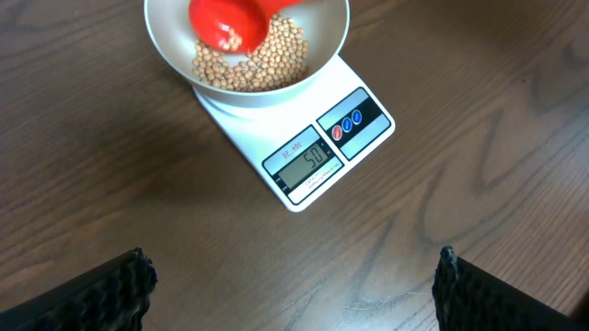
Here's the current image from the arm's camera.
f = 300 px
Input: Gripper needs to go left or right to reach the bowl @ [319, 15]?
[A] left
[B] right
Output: B
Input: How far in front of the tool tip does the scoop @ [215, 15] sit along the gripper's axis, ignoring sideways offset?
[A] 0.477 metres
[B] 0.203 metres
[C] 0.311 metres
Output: B
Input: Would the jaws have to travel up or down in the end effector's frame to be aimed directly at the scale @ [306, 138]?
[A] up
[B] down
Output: B
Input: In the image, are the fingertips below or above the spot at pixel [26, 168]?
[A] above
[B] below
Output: B
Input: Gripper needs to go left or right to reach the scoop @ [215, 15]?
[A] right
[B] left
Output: B
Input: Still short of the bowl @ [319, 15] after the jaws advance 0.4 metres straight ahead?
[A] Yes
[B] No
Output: B
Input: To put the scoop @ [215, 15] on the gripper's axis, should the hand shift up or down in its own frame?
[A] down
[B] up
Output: B
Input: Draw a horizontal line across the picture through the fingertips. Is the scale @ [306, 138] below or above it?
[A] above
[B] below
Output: A
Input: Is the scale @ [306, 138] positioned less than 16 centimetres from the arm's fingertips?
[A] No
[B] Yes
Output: A
